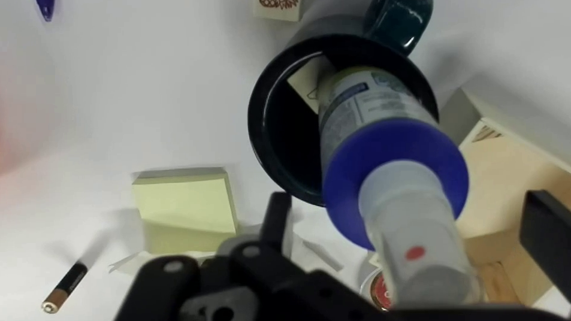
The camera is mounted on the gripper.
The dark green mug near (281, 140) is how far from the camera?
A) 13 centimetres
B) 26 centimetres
B
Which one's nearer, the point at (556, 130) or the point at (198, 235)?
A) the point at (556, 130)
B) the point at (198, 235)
A
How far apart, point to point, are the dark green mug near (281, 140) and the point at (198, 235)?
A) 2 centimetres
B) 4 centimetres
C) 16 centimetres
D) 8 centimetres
C
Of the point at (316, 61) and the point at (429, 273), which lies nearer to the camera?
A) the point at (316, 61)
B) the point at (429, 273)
B
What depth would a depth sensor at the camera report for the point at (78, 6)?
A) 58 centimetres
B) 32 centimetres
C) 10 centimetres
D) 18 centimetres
B
